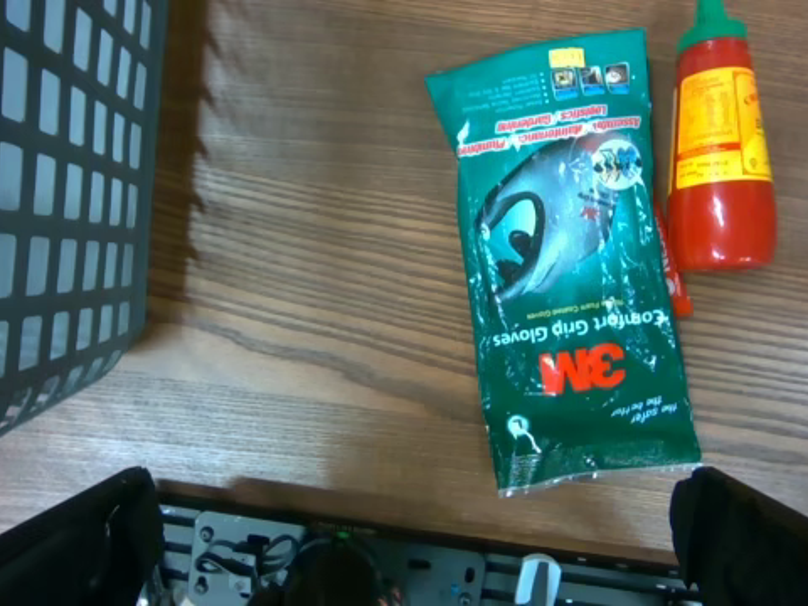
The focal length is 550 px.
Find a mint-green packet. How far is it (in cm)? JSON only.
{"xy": [542, 108], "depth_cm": 34.0}
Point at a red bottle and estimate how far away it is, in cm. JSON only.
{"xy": [721, 201], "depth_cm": 32.3}
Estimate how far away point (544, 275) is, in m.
0.361
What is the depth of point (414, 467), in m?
0.391
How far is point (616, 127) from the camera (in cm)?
33.9
